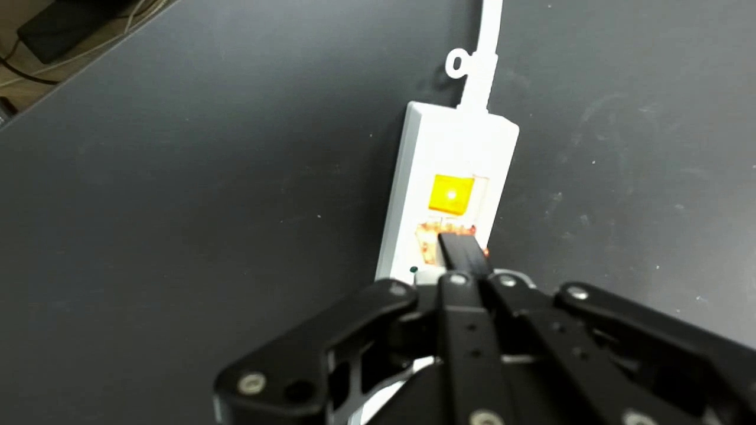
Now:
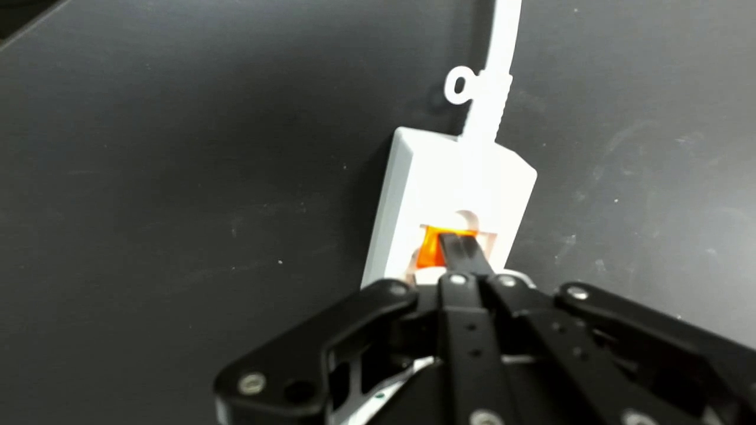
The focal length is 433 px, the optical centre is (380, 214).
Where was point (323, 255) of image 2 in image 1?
[353, 210]
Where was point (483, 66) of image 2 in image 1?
[475, 48]
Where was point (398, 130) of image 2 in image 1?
[410, 104]
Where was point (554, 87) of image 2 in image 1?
[536, 67]
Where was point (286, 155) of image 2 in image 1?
[324, 125]
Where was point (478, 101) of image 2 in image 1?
[472, 76]
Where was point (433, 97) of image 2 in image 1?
[438, 77]
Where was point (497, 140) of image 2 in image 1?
[488, 108]
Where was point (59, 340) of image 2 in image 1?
[141, 283]
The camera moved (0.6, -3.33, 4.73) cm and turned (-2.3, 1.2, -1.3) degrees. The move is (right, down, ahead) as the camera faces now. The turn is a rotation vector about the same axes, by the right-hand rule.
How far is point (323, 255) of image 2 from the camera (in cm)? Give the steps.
Same point in image 1: (353, 210)
Lens distortion: small
Corrected for the turn = (353, 210) rotated by (2.3, -1.2, 1.3) degrees = (344, 192)
Parallax in y = 192 - 255 = -63 px
Pixels from centre = 192 - 214 = -22 px
Depth = (focal length * move down - pixels from centre * move ahead) / parallax = (433 * (-3.33) - (-22) * 4.73) / (-63) = (-1441.89 - (-104.06)) / (-63) = -1337.83 / (-63) = 21.2 cm
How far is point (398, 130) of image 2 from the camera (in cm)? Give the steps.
Same point in image 1: (410, 104)
Lens distortion: small
Corrected for the turn = (410, 104) rotated by (2.3, -1.2, 1.3) degrees = (404, 86)
Parallax in y = 86 - 130 = -44 px
Pixels from centre = 86 - 214 = -128 px
Depth = (focal length * move down - pixels from centre * move ahead) / parallax = (433 * (-3.33) - (-128) * 4.73) / (-44) = (-1441.89 - (-605.44)) / (-44) = -836.45 / (-44) = 19.0 cm
